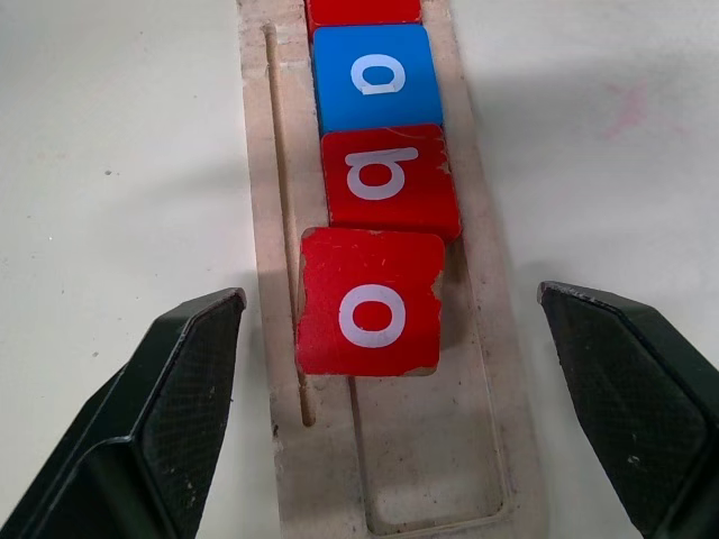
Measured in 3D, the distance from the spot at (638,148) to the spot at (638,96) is two centimetres.
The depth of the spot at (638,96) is thirteen centimetres.
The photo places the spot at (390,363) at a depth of nine centimetres.
